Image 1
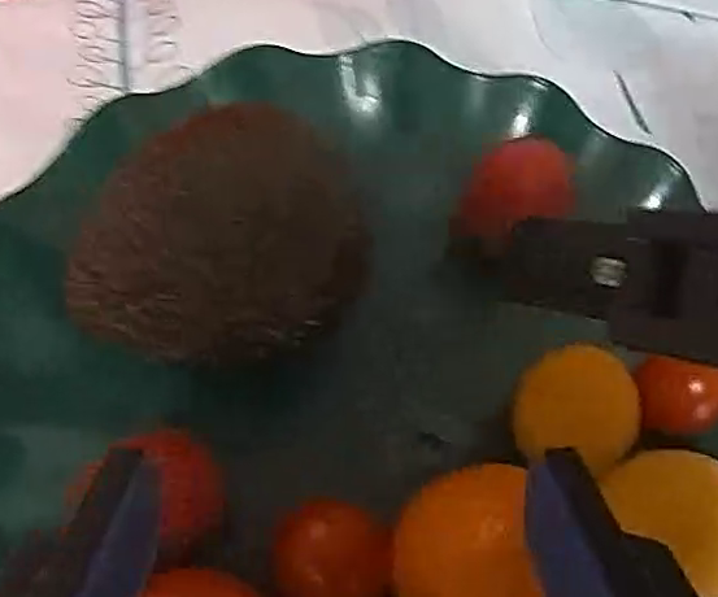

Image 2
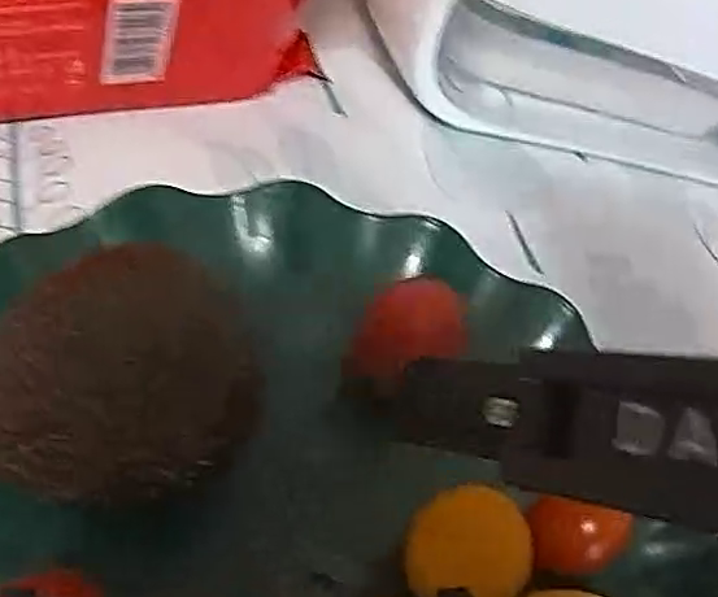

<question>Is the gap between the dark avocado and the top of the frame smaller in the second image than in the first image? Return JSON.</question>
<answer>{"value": "no"}</answer>
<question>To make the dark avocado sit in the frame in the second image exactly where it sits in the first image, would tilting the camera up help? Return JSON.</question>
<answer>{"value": "no"}</answer>
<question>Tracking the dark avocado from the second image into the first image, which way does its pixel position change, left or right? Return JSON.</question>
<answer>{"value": "right"}</answer>
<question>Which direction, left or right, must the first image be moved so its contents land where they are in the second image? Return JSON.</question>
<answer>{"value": "left"}</answer>
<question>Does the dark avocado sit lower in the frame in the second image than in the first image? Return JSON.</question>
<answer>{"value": "yes"}</answer>
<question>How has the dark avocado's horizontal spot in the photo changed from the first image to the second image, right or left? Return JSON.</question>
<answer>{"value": "left"}</answer>
